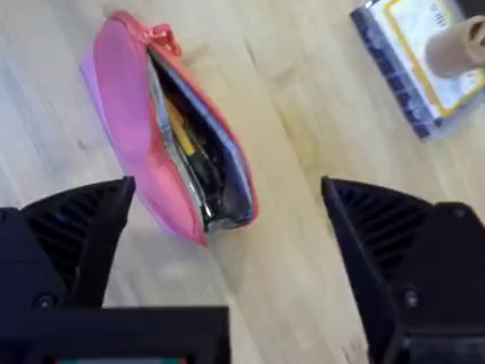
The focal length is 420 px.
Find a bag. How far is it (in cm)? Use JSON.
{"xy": [169, 133], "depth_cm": 35.0}
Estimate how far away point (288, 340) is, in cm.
46.8
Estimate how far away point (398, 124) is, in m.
0.541
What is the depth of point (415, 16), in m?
0.517
